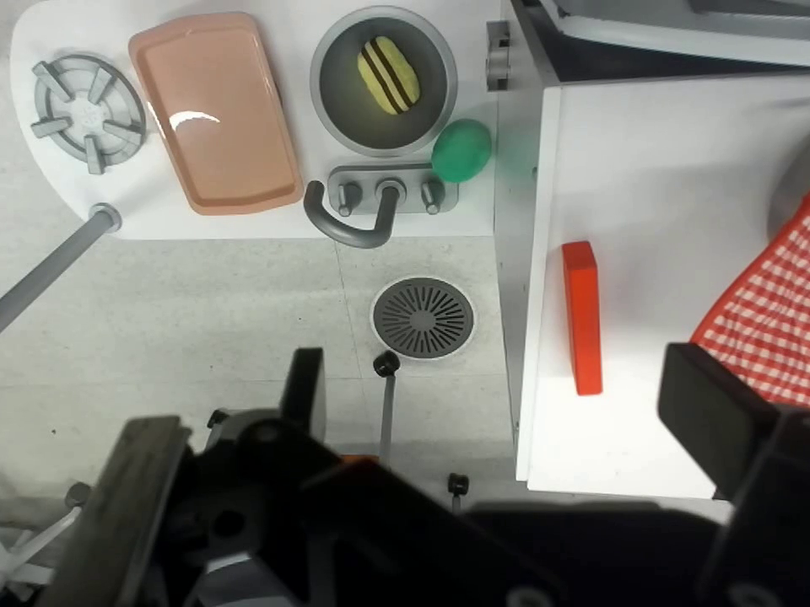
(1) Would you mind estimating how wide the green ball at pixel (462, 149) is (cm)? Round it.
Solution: 6 cm or so.
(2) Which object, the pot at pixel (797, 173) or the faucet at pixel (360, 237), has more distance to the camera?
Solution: The faucet is deeper.
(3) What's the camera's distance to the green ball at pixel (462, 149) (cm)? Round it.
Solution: Roughly 66 cm from the viewpoint.
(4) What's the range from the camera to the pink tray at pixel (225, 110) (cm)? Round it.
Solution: Depth: 71 cm.
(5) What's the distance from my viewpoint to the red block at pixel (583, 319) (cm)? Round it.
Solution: That's 34 cm.
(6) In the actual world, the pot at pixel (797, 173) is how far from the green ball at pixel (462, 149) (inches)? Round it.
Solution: Approximately 15 in.
